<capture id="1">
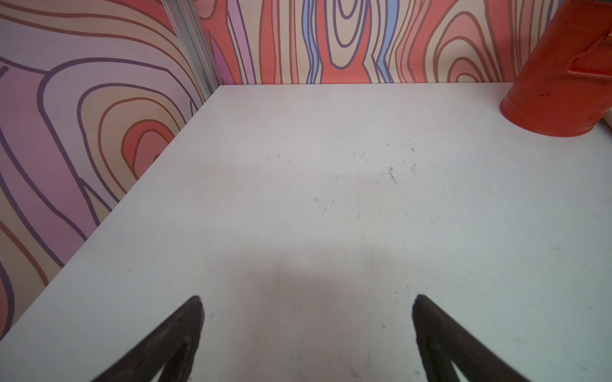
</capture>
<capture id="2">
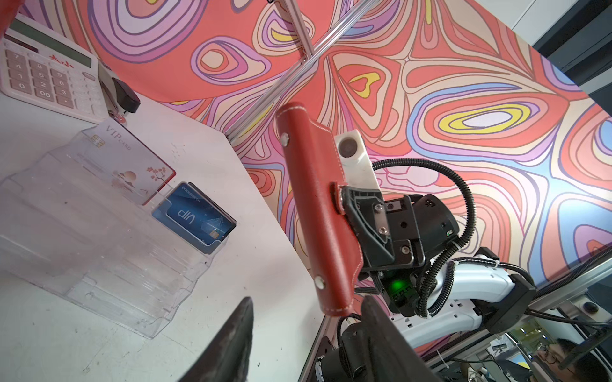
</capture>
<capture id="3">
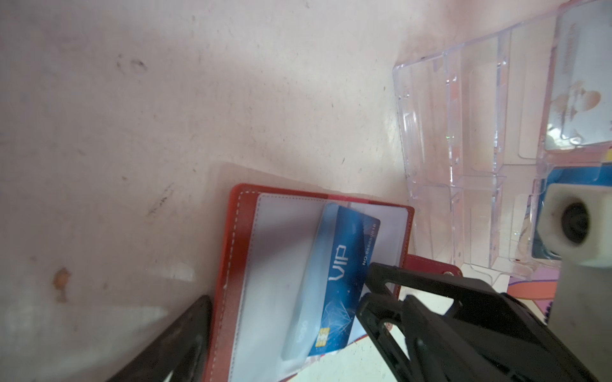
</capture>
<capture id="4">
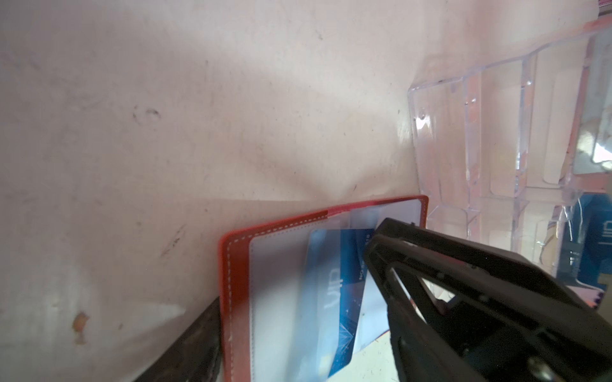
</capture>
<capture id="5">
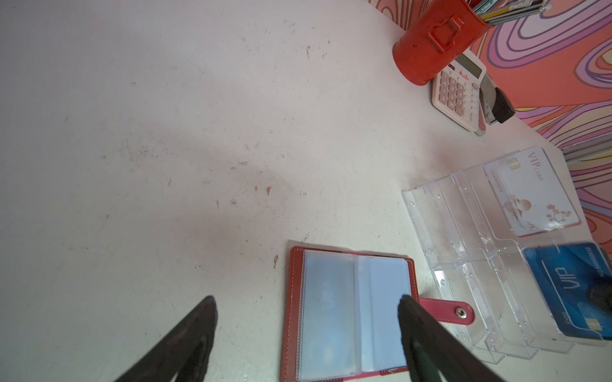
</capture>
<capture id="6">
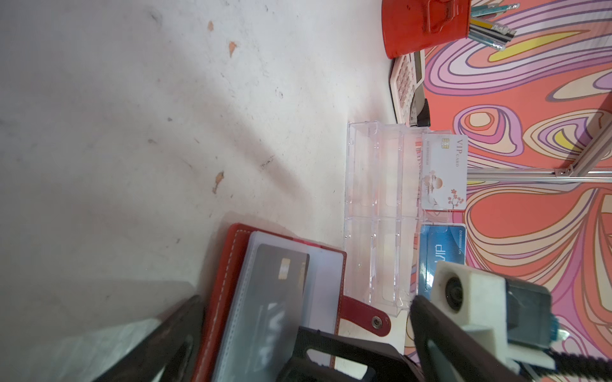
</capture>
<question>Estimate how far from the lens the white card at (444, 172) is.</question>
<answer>270 millimetres.</answer>
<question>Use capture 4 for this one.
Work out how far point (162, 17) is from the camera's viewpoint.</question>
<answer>68 millimetres.</answer>
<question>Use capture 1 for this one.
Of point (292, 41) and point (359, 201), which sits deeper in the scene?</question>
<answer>Point (292, 41).</answer>
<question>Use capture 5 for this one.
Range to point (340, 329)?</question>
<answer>200 millimetres.</answer>
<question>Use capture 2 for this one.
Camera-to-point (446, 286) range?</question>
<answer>321 millimetres.</answer>
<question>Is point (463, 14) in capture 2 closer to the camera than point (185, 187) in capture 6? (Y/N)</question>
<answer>N.</answer>
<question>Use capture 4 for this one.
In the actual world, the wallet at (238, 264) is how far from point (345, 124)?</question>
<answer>83 millimetres.</answer>
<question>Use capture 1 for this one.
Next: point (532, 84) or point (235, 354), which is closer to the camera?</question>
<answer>Point (235, 354).</answer>
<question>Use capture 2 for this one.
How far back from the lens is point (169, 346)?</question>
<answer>262 millimetres.</answer>
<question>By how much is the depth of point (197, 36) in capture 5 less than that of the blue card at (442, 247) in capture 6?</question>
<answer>35 millimetres.</answer>
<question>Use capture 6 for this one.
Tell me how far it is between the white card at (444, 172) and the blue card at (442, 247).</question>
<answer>89 millimetres.</answer>
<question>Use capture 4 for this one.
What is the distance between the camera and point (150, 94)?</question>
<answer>70 millimetres.</answer>
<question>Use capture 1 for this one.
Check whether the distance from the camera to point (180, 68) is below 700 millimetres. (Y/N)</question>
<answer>Y.</answer>
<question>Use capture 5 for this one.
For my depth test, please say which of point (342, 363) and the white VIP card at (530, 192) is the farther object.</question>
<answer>The white VIP card at (530, 192).</answer>
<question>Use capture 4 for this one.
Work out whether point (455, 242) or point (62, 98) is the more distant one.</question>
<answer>Point (455, 242).</answer>
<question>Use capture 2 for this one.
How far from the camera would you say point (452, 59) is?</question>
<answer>698 millimetres.</answer>
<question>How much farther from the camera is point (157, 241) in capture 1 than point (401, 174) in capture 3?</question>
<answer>37 millimetres.</answer>
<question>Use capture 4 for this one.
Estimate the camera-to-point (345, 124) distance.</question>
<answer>114 millimetres.</answer>
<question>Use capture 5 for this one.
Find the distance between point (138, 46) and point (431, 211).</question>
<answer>377 millimetres.</answer>
